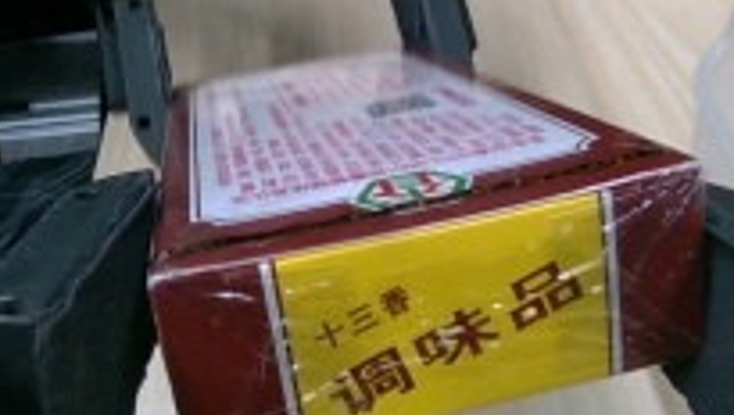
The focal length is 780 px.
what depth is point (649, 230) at 8.1 centimeters
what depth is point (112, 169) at 28.3 centimeters
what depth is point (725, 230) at 8.3 centimeters
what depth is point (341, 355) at 7.7 centimeters
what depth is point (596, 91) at 29.5 centimeters
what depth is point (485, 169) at 8.7 centimeters
